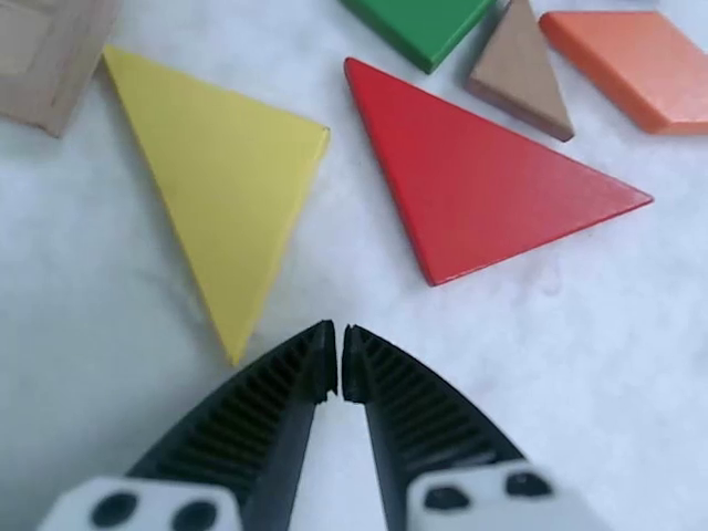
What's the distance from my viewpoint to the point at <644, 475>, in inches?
About 5.4 inches.
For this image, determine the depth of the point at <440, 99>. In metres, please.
It's 0.137 metres away.
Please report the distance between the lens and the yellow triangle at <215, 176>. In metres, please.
Close to 0.131 metres.
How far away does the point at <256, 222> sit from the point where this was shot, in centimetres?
About 12.9 centimetres from the camera.
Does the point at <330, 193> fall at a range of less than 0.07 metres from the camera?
No
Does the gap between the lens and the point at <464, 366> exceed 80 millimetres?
Yes
